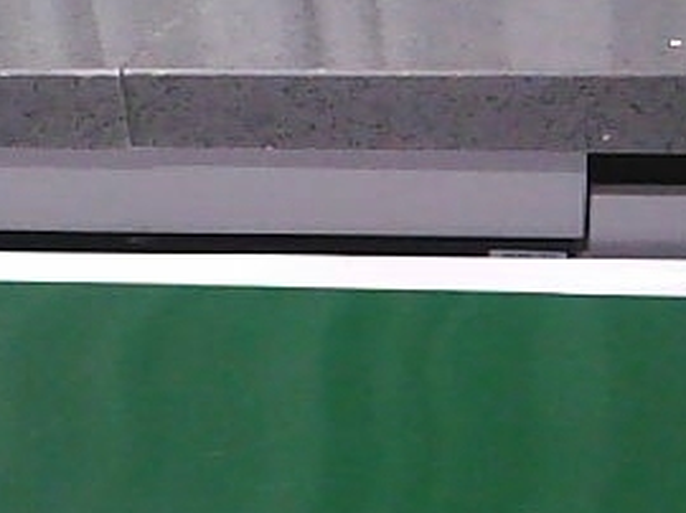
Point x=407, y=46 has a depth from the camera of 62 cm.
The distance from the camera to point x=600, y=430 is 35 cm.
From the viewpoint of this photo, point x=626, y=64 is 58 cm away.
